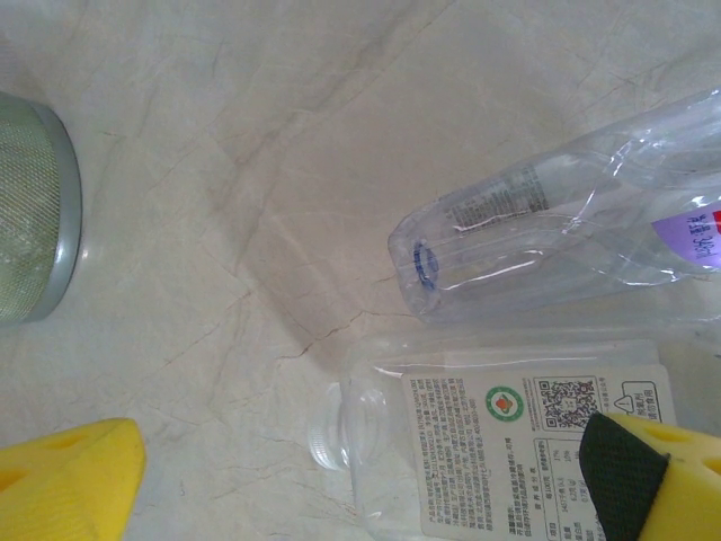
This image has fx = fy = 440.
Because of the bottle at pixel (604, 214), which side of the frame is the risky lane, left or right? Right
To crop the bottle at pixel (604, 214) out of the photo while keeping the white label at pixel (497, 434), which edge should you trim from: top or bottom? Top
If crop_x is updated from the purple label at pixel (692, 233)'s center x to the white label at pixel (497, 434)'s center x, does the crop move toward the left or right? Left
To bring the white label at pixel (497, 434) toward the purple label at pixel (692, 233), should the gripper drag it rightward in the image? Yes
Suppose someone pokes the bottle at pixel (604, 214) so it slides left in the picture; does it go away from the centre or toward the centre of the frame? Toward the centre
